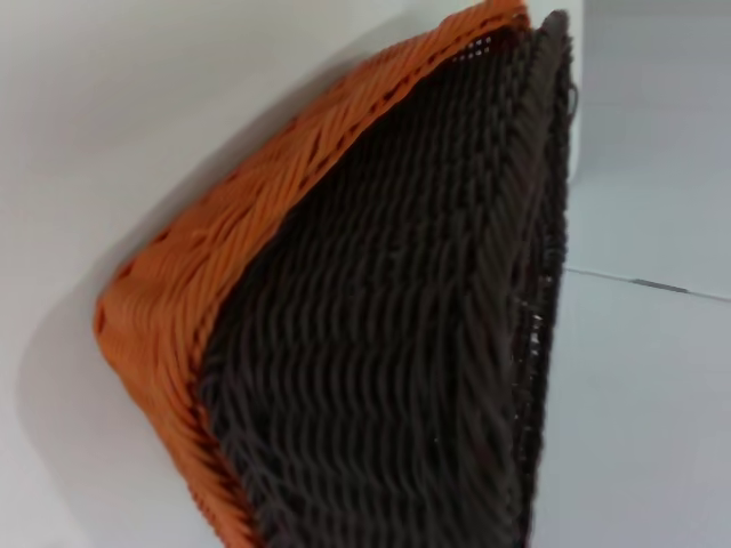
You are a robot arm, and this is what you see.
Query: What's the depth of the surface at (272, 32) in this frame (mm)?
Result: 345 millimeters
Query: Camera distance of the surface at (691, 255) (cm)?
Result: 80.5 centimeters
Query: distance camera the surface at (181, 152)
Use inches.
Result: 12.3 inches
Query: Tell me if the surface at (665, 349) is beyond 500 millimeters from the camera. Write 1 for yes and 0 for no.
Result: 1
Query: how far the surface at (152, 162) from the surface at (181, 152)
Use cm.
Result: 1.6 centimeters
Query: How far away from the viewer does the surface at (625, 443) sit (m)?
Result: 0.767 meters
